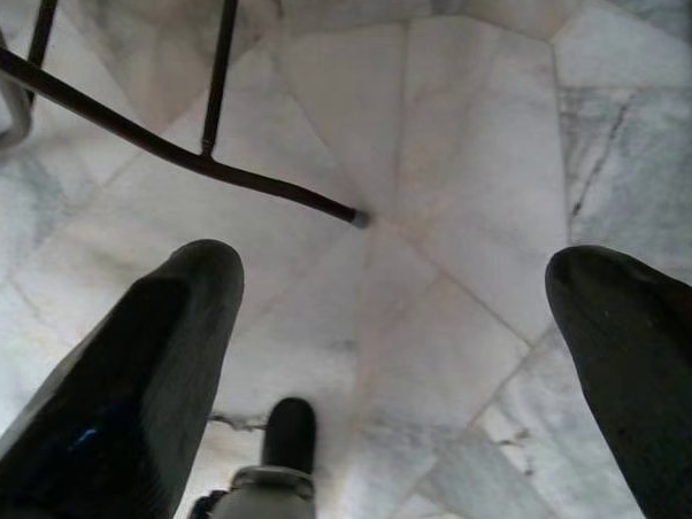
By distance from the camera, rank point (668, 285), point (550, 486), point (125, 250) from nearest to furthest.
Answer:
point (668, 285) → point (550, 486) → point (125, 250)

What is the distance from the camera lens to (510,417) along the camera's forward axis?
0.637m

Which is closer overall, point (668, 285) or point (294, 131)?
point (668, 285)

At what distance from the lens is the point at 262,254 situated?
70.0cm

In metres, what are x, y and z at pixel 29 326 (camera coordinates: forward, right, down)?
(0.701, -0.478, 0.102)

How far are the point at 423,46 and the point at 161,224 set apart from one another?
530mm

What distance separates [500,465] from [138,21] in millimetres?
929

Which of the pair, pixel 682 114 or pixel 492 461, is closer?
pixel 492 461

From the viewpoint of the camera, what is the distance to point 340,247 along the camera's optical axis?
0.698 m

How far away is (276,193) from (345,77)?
0.295m

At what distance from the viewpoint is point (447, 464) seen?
2.063 feet

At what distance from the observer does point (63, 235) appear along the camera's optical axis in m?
0.725

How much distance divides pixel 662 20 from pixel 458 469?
838 mm

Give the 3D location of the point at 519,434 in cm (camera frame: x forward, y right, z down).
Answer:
(63.2, 23.9, 24.2)

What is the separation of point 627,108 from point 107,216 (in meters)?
0.857

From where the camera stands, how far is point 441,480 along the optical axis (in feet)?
2.051

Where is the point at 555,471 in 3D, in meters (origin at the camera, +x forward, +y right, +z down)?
(0.621, 0.285, 0.288)

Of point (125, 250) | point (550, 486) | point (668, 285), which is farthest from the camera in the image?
point (125, 250)

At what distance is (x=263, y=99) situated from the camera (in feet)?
2.516

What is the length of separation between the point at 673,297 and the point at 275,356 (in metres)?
0.632

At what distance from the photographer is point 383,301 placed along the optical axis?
2.224 feet

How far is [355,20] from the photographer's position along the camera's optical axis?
0.819 metres
